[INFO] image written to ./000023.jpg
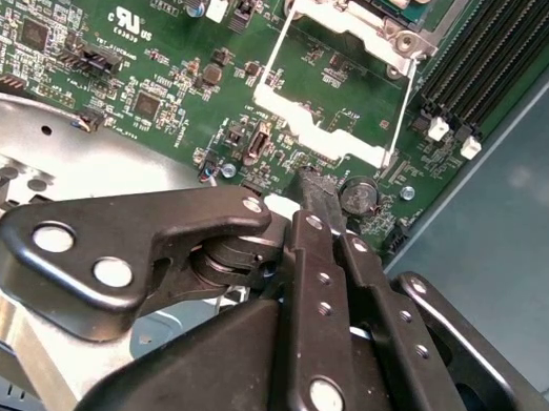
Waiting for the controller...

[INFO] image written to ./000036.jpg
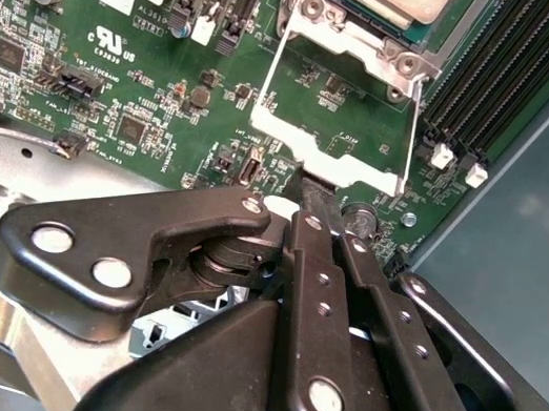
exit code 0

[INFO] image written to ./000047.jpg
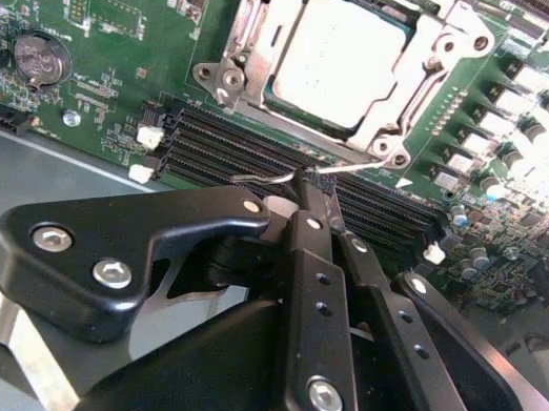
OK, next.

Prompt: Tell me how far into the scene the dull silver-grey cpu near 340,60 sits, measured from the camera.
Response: Approximately 16.0 centimetres.

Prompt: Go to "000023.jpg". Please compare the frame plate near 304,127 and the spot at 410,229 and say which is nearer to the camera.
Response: Should be the frame plate near 304,127.

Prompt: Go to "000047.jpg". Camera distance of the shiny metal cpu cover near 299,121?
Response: Estimated at 18.2 centimetres.

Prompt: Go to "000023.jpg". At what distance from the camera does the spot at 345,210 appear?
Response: It's 24.1 centimetres away.

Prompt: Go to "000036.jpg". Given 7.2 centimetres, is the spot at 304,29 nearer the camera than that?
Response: No.

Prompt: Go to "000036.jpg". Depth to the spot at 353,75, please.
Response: Close to 18.5 centimetres.

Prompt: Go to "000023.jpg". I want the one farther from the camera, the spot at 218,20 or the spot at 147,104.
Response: The spot at 147,104 is deeper.

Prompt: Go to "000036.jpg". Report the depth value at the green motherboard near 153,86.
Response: The camera is 18.9 centimetres from the green motherboard near 153,86.

